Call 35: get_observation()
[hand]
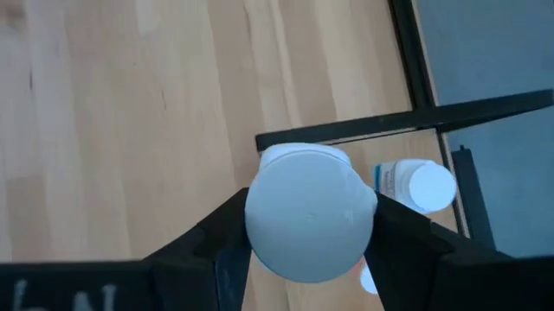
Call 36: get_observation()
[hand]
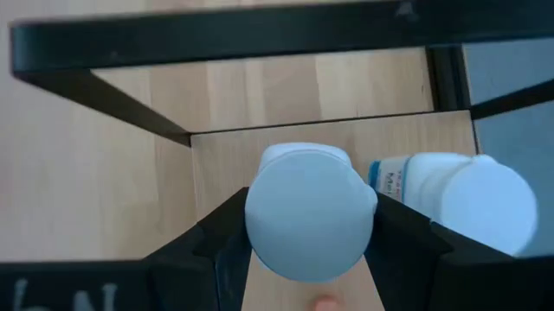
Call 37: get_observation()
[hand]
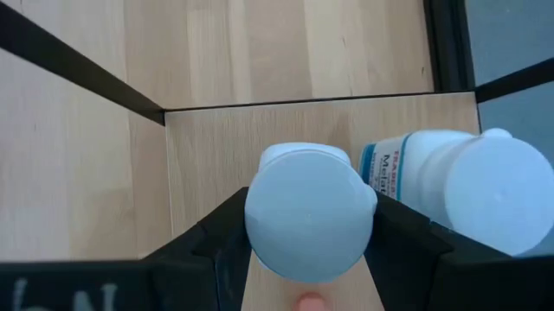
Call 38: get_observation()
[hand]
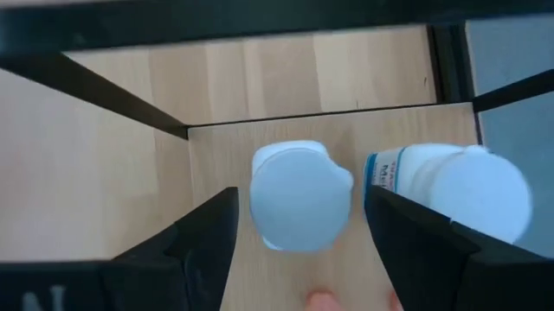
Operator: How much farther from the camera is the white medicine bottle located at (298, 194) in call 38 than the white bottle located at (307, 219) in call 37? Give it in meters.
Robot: 0.023
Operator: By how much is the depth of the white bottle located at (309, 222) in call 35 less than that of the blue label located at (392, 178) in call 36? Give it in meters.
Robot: 0.064
